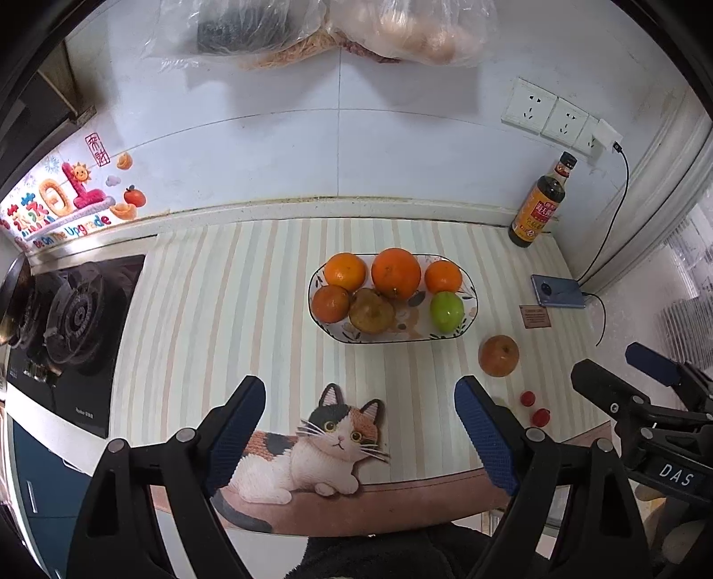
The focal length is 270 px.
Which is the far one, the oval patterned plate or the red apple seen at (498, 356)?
The oval patterned plate
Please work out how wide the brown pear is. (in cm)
6.5 cm
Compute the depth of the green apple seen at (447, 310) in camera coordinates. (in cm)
38.7 cm
